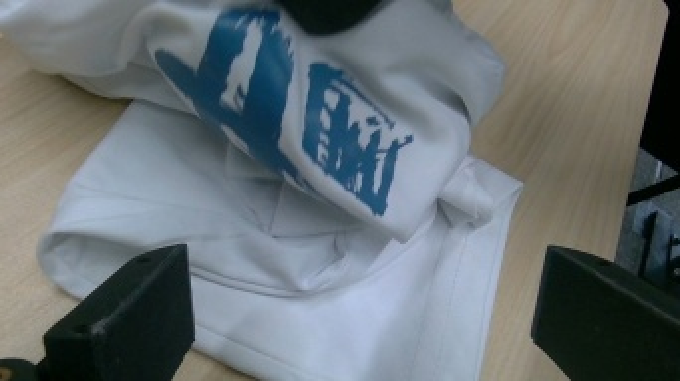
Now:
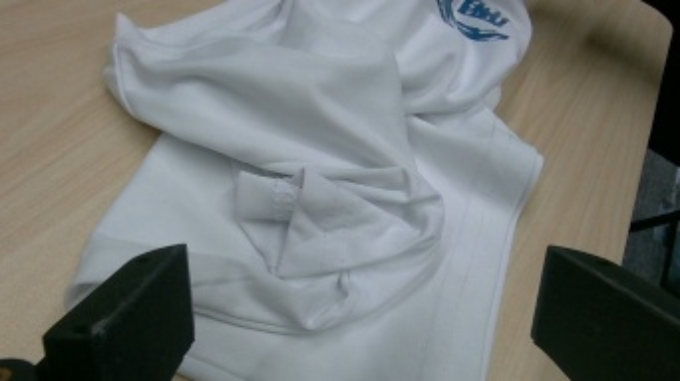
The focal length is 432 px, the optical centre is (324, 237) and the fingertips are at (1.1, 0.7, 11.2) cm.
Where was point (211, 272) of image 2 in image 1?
[199, 228]
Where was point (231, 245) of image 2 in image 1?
[220, 200]
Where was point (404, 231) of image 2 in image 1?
[400, 199]
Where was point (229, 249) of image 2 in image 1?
[218, 204]
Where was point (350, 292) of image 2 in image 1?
[346, 254]
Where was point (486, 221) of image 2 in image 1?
[481, 199]
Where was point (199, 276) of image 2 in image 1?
[185, 232]
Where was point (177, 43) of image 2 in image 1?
out of view
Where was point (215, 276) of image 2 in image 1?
[203, 232]
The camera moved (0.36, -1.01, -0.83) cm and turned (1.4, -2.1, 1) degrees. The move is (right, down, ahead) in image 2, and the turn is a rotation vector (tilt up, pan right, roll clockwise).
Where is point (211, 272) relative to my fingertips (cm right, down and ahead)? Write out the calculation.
Match in image 1: (199, 228)
Lens distortion: small
Corrected for the turn = (199, 228) rotated by (-1.4, 2.1, -1) degrees = (216, 241)
Disparity in y = 241 − 272 = -31 px
Pixels from centre = 241 − 237 = 4 px
Depth = (focal length × move down − pixels from centre × move ahead) / disparity = (432 × (-1.01) − 4 × (-0.83)) / (-31) = (-436.32 − (-3.32)) / (-31) = -433 / (-31) = 14.0 cm
Right of the camera = (x − centre x) × depth / focal length = (211 − 324) × 14.0 / 432 = -3.7 cm
Down from the camera = (y − centre y) × depth / focal length = (272 − 237) × 14.0 / 432 = 1.1 cm
Offset = (right, down, depth) − fingertips = (-3.7, 1.1, 14.0) − (1.1, 0.7, 11.2) = (-4.8, 0.4, 2.8) cm
Between the fingers? no
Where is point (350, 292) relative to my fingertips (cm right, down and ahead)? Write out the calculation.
Match in image 1: (346, 254)
Lens distortion: small
Corrected for the turn = (346, 254) rotated by (-1.4, 2.1, -1) degrees = (362, 264)
Disparity in y = 264 − 292 = -28 px
Pixels from centre = 264 − 237 = 27 px
Depth = (focal length × move down − pixels from centre × move ahead) / disparity = (432 × (-1.01) − 27 × (-0.83)) / (-28) = (-436.32 − (-22.41)) / (-28) = -413.91 / (-28) = 14.8 cm
Right of the camera = (x − centre x) × depth / focal length = (350 − 324) × 14.8 / 432 = 0.9 cm
Down from the camera = (y − centre y) × depth / focal length = (292 − 237) × 14.8 / 432 = 1.9 cm
Offset = (right, down, depth) − fingertips = (0.9, 1.9, 14.8) − (1.1, 0.7, 11.2) = (-0.2, 1.2, 3.6) cm
Between the fingers? no
